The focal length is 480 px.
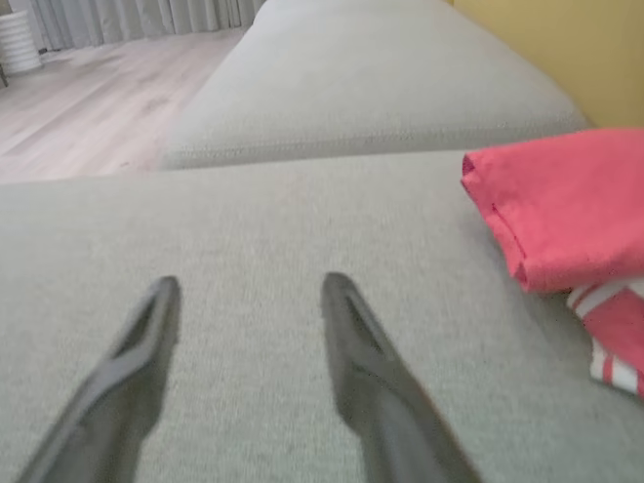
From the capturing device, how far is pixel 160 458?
19.0 centimetres

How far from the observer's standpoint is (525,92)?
64.4 cm

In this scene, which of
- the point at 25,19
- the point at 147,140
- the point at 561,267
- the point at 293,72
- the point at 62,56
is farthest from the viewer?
the point at 62,56

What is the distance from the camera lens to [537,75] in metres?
0.701

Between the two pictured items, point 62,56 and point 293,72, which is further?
point 62,56

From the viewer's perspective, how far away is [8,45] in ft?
9.327

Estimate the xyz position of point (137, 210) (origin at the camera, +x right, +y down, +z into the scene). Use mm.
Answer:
(-146, -25, 365)

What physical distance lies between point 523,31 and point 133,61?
101.59 inches

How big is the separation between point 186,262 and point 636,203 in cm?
23.8

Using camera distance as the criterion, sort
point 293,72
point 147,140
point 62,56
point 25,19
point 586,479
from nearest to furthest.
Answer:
point 586,479
point 293,72
point 147,140
point 25,19
point 62,56

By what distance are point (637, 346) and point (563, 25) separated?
689mm

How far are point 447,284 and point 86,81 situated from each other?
285.3cm

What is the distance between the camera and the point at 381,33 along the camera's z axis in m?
0.896

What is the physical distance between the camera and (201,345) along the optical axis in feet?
0.777

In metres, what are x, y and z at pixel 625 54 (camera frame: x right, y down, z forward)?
(0.344, -0.214, 0.604)

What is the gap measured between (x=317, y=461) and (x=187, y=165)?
49.8 cm

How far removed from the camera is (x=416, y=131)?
596 mm

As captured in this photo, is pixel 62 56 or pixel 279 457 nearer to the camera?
pixel 279 457

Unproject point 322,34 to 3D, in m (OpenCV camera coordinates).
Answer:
(-0.001, -0.401, 0.949)

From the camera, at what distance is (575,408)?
0.684 feet

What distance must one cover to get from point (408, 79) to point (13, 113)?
2222 millimetres

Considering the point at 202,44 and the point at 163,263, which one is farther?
the point at 202,44

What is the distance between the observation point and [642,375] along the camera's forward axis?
207 millimetres
